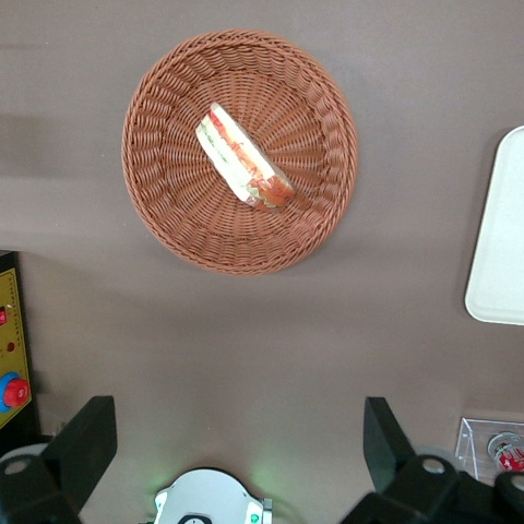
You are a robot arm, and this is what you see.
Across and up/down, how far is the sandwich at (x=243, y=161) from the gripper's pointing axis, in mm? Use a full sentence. The alignment correction needed for the sandwich at (x=243, y=161) in the gripper's own frame is 20 mm to the left and 118 mm up.
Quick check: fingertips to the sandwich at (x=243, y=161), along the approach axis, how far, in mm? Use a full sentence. Counting only the direction the gripper points, the sandwich at (x=243, y=161) is ahead of the jaw tips by 333 mm.
